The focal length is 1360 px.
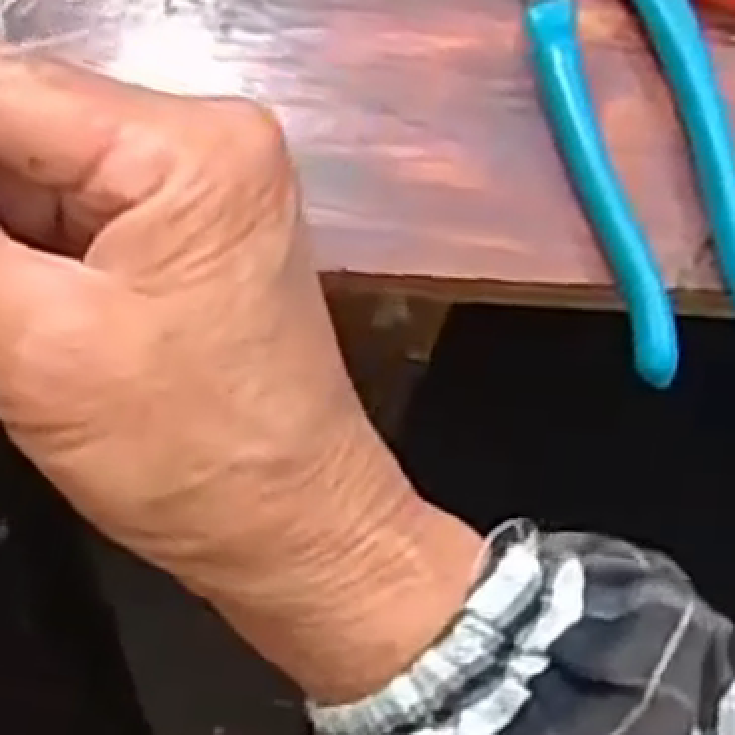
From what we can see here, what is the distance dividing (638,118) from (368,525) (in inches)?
5.52

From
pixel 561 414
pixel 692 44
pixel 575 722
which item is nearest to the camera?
pixel 575 722

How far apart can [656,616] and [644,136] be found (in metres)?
0.133

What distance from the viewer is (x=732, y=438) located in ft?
1.579

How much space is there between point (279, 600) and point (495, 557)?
0.043 m

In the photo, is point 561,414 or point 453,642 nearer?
point 453,642

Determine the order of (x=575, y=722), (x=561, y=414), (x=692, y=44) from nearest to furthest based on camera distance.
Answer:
(x=575, y=722) → (x=692, y=44) → (x=561, y=414)

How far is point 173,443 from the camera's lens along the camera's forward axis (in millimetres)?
233

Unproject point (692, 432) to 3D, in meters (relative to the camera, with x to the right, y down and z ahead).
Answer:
(0.117, 0.023, 0.487)

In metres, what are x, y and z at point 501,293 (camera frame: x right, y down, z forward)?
(0.032, -0.018, 0.325)

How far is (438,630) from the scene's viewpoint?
0.811ft

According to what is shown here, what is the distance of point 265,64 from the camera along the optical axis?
0.350 m

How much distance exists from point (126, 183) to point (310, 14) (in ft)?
0.434

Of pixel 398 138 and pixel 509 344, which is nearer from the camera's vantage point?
pixel 398 138

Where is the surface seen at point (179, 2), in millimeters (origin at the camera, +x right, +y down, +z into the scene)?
(-48, -94, 355)

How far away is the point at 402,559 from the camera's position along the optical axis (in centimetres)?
24.7

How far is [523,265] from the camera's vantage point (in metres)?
0.326

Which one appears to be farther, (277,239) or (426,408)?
(426,408)

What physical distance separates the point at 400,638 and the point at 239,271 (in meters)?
0.072

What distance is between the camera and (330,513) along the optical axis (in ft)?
0.796

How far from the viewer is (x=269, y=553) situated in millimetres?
239

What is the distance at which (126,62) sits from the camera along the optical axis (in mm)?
349
